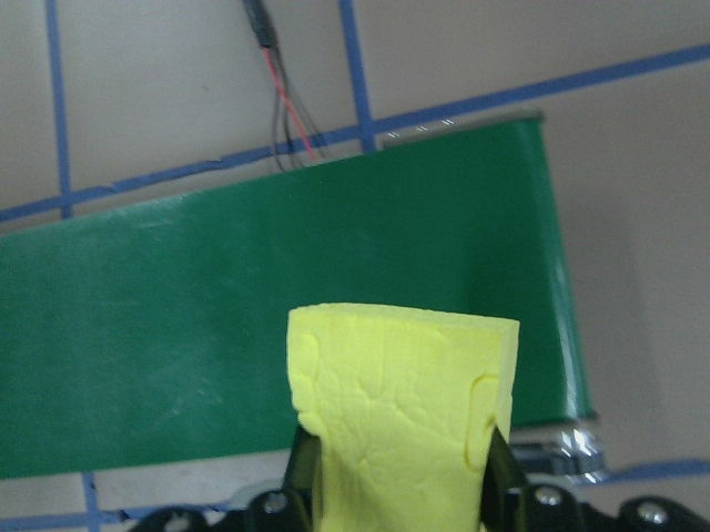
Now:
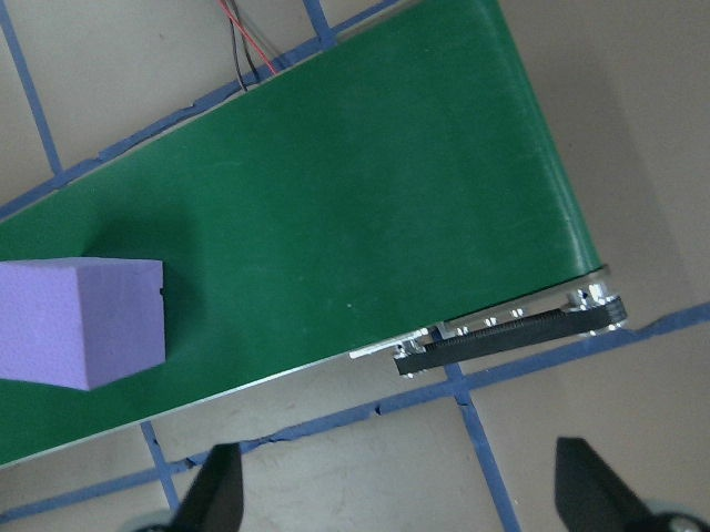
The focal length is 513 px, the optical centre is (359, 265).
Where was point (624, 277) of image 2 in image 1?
[609, 424]
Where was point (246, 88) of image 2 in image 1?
[278, 156]
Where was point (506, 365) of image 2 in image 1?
hidden
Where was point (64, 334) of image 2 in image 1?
moved
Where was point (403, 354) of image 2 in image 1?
hidden
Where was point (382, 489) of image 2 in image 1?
out of view
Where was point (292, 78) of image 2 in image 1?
[331, 165]
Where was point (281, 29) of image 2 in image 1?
[323, 109]
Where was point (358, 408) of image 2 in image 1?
hidden
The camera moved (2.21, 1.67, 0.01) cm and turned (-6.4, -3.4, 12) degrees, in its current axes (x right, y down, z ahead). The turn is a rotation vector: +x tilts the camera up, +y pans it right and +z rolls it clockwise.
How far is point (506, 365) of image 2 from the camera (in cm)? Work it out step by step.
In image 1: hidden, so can't triangulate
Depth ≈ 32.0 cm
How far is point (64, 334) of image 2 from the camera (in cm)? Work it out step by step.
In image 1: it moved, so can't triangulate
Depth ≈ 25.6 cm
